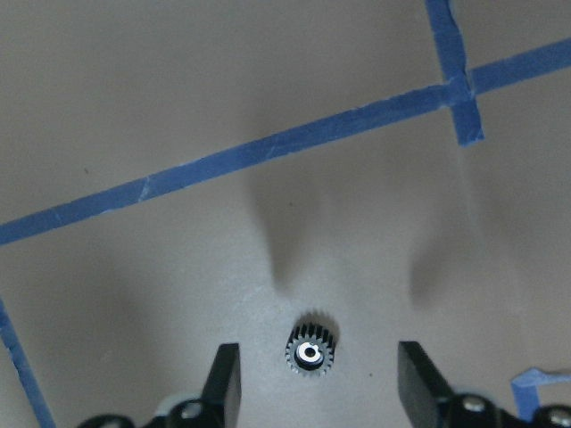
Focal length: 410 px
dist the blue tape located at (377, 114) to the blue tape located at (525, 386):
13.4 cm
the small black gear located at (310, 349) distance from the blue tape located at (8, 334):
15.9 cm
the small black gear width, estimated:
2.2 cm
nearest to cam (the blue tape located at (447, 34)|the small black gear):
The blue tape
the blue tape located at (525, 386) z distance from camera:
17.9 cm
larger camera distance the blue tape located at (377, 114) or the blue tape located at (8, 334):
The blue tape located at (8, 334)
